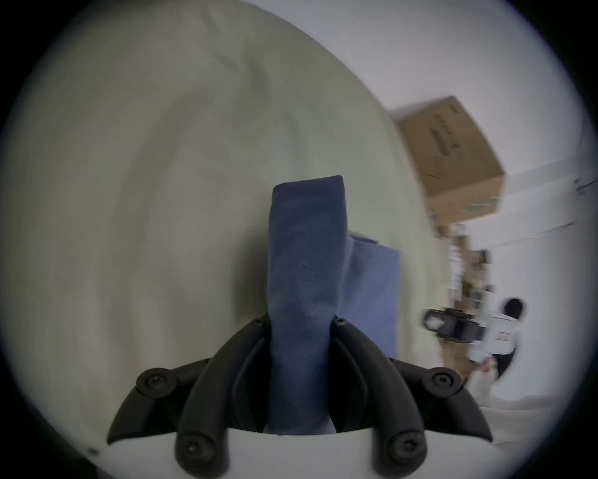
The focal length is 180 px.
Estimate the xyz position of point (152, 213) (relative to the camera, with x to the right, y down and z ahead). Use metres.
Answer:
(-0.098, -0.018, 0.091)

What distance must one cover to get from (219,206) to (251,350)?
0.100m

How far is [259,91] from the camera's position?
172 mm

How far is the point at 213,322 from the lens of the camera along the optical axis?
0.103 meters

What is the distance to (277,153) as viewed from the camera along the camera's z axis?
6.67 inches

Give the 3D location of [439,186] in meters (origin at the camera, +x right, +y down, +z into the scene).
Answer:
(0.726, -0.275, 0.699)

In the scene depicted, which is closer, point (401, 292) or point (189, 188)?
point (189, 188)

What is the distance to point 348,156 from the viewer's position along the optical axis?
264 millimetres

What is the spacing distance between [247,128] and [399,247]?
0.324 m

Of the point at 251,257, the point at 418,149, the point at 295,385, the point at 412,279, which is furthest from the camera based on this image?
the point at 418,149

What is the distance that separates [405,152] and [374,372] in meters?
0.903

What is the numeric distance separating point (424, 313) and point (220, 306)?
316 mm

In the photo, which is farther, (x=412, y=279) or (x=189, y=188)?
(x=412, y=279)

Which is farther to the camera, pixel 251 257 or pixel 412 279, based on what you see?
pixel 412 279

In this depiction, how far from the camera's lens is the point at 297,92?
0.223 m

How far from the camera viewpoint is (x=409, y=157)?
0.693 meters

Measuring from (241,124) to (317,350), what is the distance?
0.196m

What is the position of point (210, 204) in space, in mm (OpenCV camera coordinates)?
(-65, -27, 119)

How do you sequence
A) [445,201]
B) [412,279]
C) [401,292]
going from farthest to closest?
[445,201] → [412,279] → [401,292]

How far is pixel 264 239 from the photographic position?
0.464 ft

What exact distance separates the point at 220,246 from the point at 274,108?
0.606ft

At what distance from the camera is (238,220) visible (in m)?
0.131

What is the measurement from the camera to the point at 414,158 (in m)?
0.831
